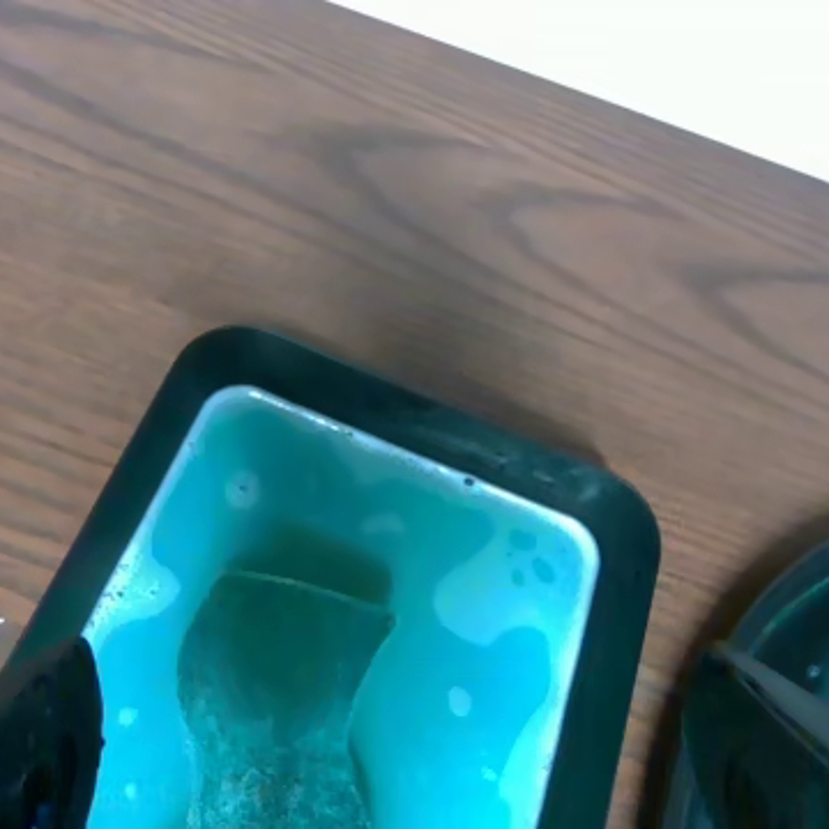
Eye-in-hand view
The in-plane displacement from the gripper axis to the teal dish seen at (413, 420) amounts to 0.3 inches right and 2.2 inches down.
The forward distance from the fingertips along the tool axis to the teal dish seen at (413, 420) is 7.3 inches.
